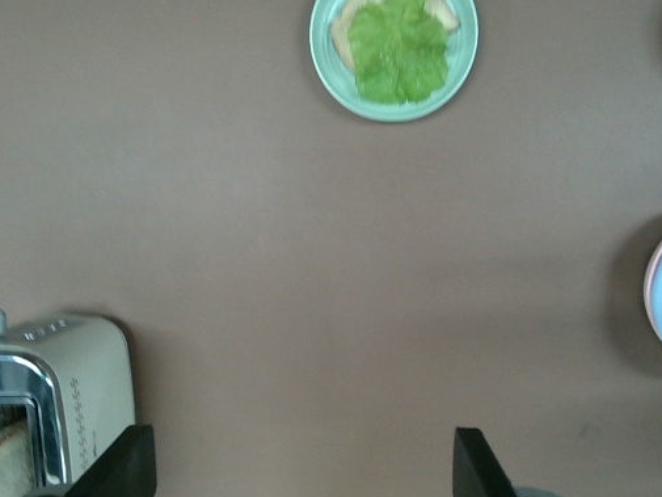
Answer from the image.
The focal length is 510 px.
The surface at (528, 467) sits 66.2 cm from the camera.
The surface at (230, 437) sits 68.0 cm from the camera.
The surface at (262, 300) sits 66.1 cm from the camera.
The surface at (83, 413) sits 54.9 cm from the camera.
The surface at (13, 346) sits 51.0 cm from the camera.
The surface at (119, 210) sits 66.2 cm from the camera.
